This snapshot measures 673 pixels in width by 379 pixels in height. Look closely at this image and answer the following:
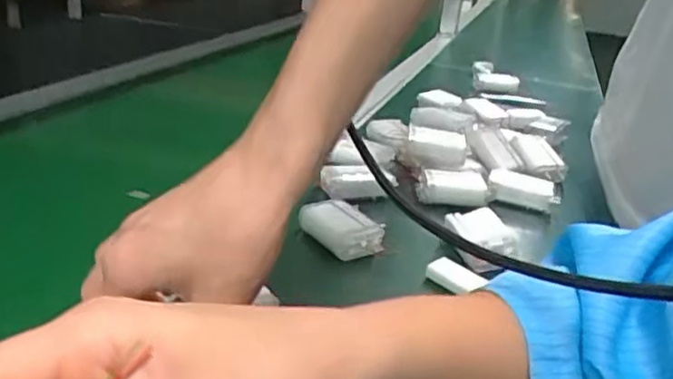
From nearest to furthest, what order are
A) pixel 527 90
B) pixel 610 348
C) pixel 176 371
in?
pixel 176 371 → pixel 610 348 → pixel 527 90

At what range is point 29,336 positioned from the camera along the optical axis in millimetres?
165

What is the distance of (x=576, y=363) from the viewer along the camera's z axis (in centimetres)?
25.2

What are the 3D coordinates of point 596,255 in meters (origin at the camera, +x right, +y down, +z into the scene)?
(0.113, 0.029, 0.280)

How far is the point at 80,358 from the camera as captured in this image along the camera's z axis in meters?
0.167

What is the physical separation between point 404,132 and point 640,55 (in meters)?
0.238

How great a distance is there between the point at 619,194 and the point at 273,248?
357 millimetres

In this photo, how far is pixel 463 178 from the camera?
59.8 centimetres

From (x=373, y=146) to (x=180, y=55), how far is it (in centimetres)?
60.4

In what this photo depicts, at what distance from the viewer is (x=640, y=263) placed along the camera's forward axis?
27.1 cm

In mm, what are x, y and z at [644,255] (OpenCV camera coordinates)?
(130, 28, 271)

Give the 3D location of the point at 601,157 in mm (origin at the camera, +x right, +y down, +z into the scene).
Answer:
(237, -29, 575)

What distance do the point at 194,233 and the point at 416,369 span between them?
12.4 centimetres

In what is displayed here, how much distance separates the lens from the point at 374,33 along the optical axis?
28.5 cm

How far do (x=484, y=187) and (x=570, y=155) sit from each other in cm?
24.4

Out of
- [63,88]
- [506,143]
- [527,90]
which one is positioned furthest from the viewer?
[527,90]

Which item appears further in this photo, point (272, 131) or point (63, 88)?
point (63, 88)

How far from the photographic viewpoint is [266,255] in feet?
0.951

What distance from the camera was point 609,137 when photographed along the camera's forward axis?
0.571m

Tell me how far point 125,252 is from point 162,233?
2.1cm

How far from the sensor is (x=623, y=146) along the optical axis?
537mm

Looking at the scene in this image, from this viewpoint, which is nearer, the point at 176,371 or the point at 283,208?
the point at 176,371

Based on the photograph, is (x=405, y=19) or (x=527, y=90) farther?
(x=527, y=90)
